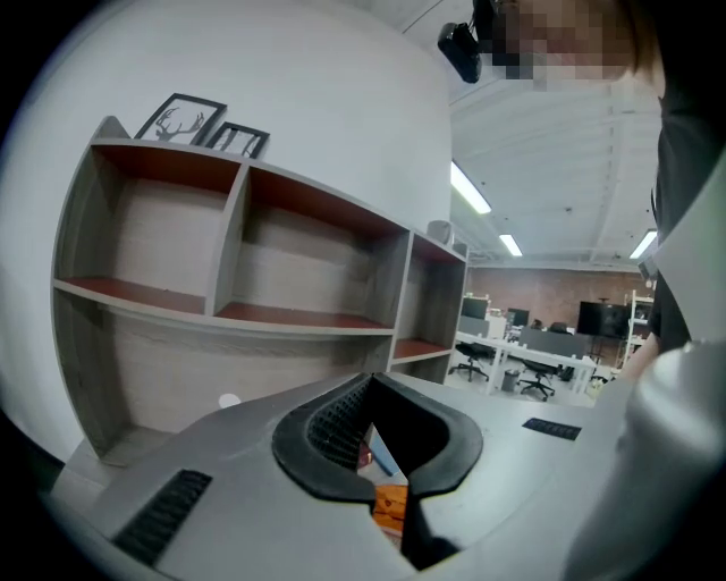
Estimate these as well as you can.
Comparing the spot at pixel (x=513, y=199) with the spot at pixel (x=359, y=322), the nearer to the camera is the spot at pixel (x=359, y=322).
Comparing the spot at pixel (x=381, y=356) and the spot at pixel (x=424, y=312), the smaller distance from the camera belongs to the spot at pixel (x=381, y=356).
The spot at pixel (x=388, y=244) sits 38.7 cm from the camera.
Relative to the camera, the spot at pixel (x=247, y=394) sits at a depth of 30.1 cm.
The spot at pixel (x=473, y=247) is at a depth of 382.7 cm.
